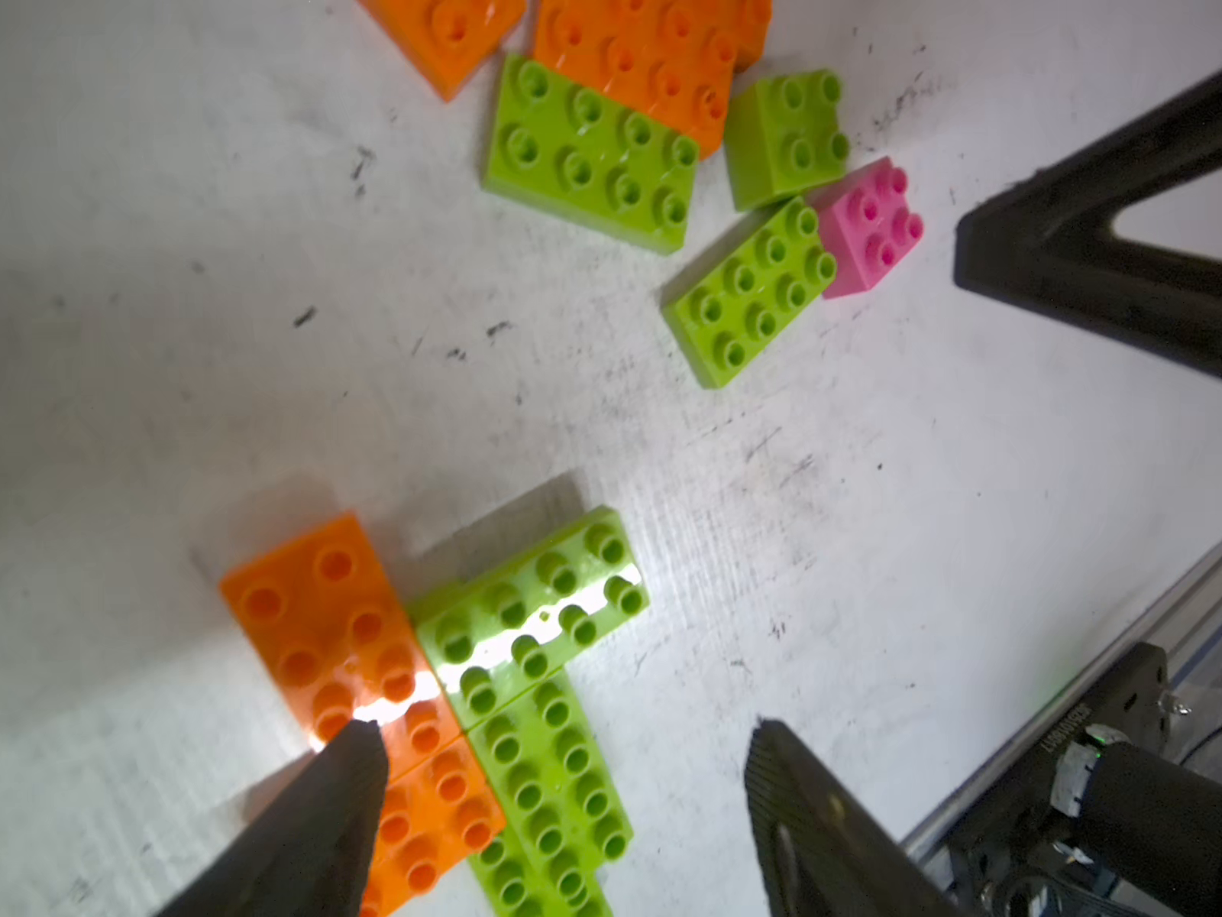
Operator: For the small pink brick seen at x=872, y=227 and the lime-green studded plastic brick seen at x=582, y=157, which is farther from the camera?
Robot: the small pink brick
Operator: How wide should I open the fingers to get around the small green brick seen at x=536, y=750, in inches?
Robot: ~1.2 inches
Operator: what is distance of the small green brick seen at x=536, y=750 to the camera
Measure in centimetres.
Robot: ~14.7 centimetres
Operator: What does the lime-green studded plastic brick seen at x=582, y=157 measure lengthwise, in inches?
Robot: ~2.4 inches
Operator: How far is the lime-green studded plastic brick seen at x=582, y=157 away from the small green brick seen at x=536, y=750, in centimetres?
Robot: ~15.5 centimetres
